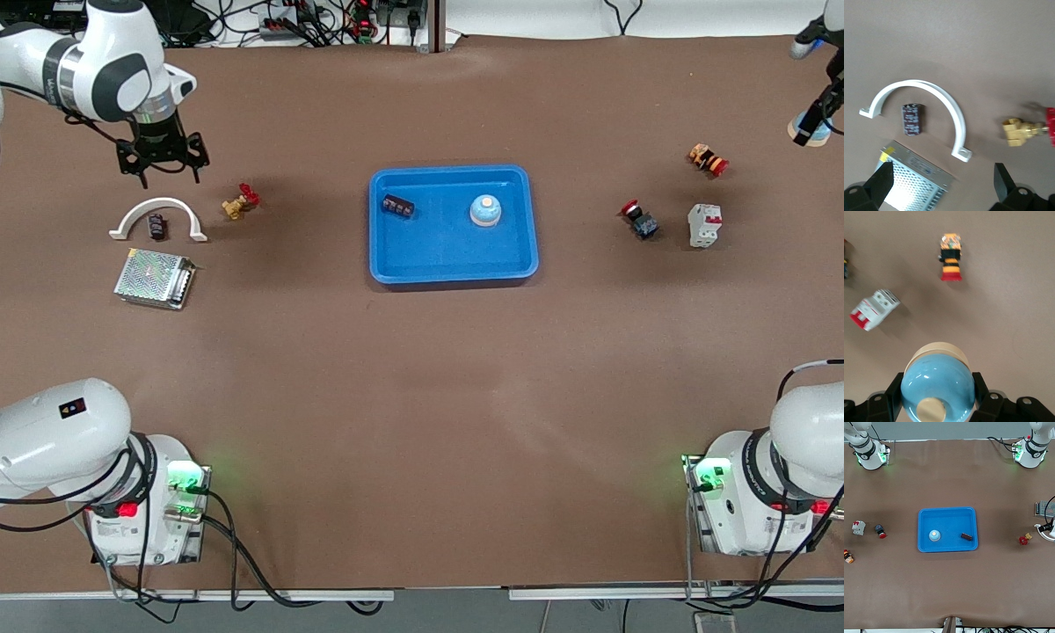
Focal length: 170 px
From the lens, the white clamp at pixel (944, 94) is about 25.3 centimeters away.
From the lens, pixel (956, 42) is about 24.3 centimeters away.
From the lens, pixel (1034, 136) is about 24.9 centimeters away.
From the lens, the dark capacitor at pixel (912, 119) is about 26.6 centimeters away.
From the lens, pixel (885, 178) is about 13.4 centimeters away.
